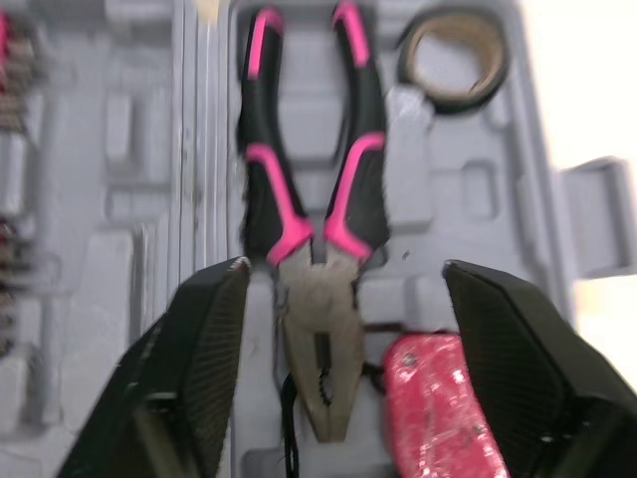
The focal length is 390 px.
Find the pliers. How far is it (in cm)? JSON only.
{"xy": [321, 323], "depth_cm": 13.0}
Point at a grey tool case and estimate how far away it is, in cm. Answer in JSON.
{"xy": [122, 183], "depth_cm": 14.2}
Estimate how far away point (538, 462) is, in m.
0.063
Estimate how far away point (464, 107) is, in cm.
15.1
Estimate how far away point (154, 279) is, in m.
0.129
